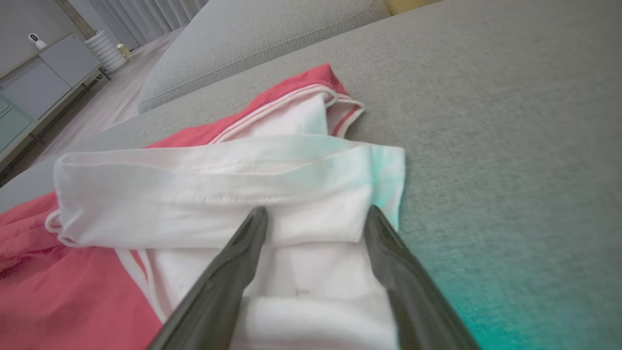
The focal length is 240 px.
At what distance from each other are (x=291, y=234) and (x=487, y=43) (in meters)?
0.174

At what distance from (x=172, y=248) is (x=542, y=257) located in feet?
0.470

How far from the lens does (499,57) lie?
13.7cm

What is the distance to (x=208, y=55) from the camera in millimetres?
452

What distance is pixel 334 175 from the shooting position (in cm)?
10.2

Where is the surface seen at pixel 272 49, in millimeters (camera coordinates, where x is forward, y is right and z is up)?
(419, -69, 256)

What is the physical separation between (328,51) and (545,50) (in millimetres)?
159

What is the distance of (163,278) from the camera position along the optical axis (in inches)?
4.08

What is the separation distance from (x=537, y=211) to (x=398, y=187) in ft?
0.160

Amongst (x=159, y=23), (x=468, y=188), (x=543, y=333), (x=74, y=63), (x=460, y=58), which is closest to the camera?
(x=543, y=333)

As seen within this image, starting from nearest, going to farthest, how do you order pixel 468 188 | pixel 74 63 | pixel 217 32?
pixel 468 188 → pixel 217 32 → pixel 74 63

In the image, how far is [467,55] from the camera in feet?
0.483

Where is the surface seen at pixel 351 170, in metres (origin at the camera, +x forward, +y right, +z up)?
(0.101, 0.017, 0.010)

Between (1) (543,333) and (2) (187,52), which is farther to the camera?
(2) (187,52)

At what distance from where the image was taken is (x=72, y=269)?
0.417ft

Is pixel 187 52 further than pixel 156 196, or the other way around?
pixel 187 52

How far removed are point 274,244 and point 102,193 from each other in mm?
86

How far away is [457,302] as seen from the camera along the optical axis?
7.6 centimetres

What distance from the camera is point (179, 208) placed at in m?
0.106

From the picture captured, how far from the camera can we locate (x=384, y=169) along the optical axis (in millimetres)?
106

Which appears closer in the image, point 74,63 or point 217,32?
point 217,32

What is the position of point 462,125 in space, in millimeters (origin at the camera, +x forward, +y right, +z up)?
(114, 73, 33)

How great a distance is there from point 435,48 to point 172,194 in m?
0.188
